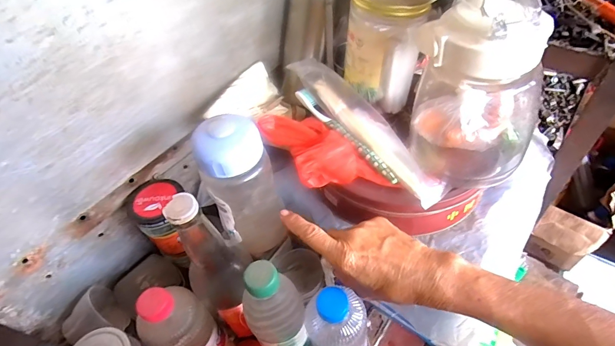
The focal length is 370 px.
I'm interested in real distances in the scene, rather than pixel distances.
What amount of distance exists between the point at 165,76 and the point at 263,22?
6.10 inches

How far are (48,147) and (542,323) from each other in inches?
18.06

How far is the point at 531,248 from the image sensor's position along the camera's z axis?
1.13 metres

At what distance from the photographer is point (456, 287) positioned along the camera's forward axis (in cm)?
30.6

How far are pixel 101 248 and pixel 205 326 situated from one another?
6.23 inches

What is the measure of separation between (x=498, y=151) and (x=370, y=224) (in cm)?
17.3

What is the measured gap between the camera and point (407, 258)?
0.33 meters

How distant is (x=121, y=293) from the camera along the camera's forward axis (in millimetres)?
474

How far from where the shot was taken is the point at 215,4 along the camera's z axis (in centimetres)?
42.1

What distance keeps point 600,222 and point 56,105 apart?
1232 millimetres

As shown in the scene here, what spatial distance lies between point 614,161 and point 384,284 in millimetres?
1189

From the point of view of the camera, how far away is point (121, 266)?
1.614ft

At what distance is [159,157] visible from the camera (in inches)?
18.25

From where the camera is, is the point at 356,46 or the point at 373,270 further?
the point at 356,46

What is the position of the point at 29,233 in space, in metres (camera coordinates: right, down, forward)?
(-0.280, 0.062, 0.388)

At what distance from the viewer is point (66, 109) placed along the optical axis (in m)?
0.36

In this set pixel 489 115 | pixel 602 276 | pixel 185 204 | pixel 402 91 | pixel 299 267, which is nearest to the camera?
pixel 185 204

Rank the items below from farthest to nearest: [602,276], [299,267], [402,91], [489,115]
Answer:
[602,276]
[299,267]
[402,91]
[489,115]

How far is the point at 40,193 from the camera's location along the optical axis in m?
0.38

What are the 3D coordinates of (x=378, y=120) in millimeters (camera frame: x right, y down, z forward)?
(81, -60, 417)

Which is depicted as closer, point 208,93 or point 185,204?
point 185,204

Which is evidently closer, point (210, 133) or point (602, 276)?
point (210, 133)

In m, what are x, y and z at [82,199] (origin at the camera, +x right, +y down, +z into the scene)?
(-0.240, 0.028, 0.407)
